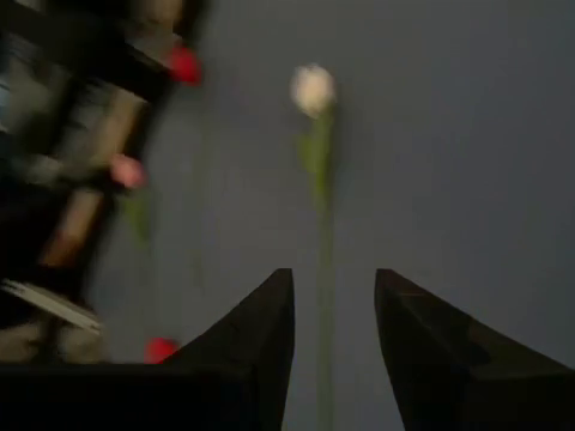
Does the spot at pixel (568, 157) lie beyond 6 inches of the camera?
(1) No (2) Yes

2

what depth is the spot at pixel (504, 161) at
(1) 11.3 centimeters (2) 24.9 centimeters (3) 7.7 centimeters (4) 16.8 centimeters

2

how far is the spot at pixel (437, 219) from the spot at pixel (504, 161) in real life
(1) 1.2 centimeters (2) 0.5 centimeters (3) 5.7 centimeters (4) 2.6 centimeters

3

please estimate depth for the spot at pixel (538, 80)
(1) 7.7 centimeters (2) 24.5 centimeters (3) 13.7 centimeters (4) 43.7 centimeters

2

